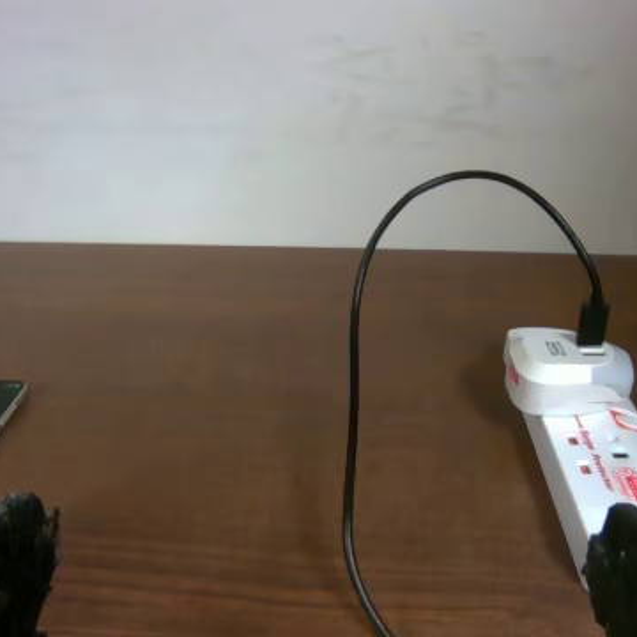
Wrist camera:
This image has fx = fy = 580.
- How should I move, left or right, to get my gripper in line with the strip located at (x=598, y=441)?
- right
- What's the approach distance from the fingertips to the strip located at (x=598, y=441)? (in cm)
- about 19.3 centimeters
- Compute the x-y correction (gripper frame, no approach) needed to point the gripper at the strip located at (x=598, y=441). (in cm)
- right 15.1 centimeters; down 12.6 centimeters
